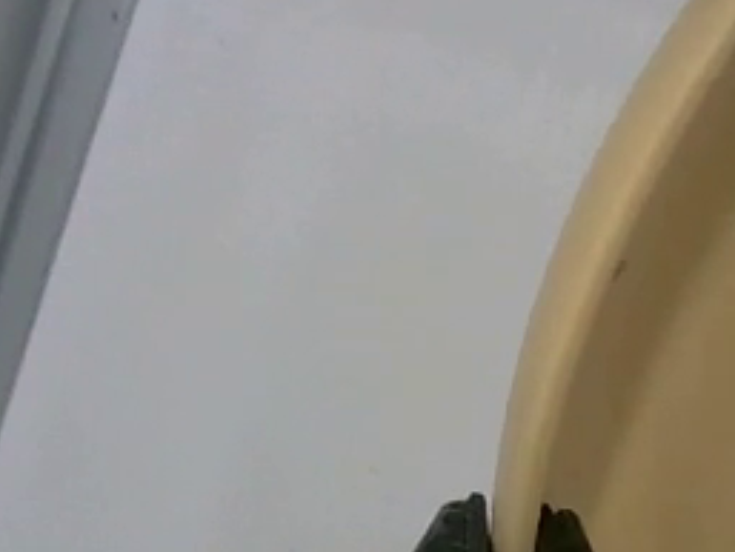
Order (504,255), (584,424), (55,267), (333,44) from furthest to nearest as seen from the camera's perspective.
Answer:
1. (55,267)
2. (333,44)
3. (504,255)
4. (584,424)

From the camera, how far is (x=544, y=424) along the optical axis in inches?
4.77

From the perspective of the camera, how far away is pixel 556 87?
16.97 inches

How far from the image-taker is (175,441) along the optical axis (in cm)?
48.9

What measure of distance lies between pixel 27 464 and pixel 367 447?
6.39 inches

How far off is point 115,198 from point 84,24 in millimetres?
78

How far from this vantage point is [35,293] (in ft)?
1.728

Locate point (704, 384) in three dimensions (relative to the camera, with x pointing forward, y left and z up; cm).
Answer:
(14.8, -4.6, -1.5)

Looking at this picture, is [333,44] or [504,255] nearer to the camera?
[504,255]

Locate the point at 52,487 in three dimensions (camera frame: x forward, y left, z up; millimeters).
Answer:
(513, 135, -94)

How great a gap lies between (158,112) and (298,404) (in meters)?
0.138

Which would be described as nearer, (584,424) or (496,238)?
(584,424)

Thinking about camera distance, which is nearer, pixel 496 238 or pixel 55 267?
pixel 496 238

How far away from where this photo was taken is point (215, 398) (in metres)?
0.482

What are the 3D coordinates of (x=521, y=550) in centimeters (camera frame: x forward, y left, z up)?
(12.4, -1.7, -3.1)

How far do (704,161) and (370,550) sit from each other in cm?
34.4

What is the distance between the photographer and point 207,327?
0.487m

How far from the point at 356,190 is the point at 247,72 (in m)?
0.070

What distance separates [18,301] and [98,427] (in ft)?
0.229

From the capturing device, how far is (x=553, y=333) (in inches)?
4.69

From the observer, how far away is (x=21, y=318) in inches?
20.84

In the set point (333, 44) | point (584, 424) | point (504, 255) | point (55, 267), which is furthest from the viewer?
point (55, 267)

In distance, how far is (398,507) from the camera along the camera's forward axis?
0.445m
